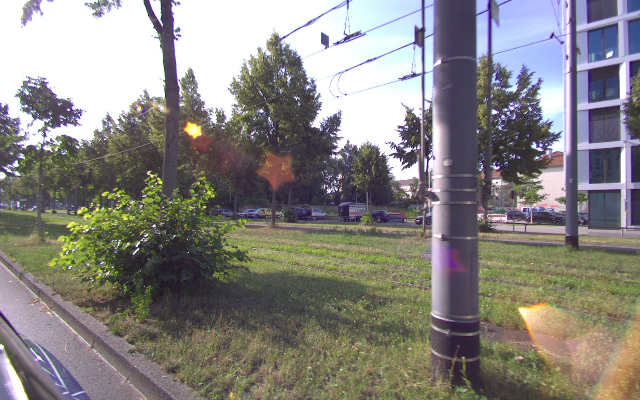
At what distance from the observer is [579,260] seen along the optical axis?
8.76 metres

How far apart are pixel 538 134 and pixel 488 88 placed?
69.4ft

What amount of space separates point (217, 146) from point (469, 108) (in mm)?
25194

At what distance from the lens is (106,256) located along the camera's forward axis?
8.92 metres

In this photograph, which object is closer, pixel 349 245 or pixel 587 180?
pixel 349 245

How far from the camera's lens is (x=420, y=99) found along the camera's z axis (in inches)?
105

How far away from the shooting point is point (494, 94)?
2.32 metres

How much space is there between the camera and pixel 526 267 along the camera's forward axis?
25.7ft

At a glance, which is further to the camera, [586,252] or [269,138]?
[269,138]

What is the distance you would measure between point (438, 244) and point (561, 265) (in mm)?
4464

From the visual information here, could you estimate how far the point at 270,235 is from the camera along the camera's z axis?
1789 cm

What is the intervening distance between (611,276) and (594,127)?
29047 millimetres

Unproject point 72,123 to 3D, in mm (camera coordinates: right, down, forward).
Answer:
(-8790, -2663, 12060)

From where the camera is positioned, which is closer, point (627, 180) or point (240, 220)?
point (240, 220)

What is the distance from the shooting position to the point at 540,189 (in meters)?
37.3

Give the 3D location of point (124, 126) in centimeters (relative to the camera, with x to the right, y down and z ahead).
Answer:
(-1811, -666, 3161)

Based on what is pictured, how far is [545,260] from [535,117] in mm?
14749

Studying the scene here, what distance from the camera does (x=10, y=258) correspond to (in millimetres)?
8506

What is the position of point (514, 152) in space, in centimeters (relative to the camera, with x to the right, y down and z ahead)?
(1305, -295, 2177)

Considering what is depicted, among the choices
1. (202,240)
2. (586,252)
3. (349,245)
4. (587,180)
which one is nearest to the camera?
(202,240)

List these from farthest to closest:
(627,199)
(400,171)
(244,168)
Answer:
(244,168) → (627,199) → (400,171)

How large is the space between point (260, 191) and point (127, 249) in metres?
69.0

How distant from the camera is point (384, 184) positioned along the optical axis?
1085 inches
